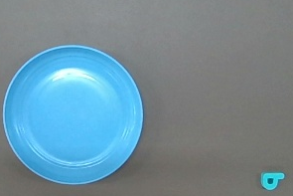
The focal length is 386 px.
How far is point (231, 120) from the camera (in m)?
0.562
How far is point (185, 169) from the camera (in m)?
0.570
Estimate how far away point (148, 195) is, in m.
0.576
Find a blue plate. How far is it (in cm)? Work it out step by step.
Position in the image: (73, 116)
Edges: (3, 114), (143, 114)
Size in pixels = 143 - 3 = 140 px
Physical size ~ 19.8 cm
Depth = focal length * physical size / size in pixels = 386 * 19.8 / 140 = 54.6 cm
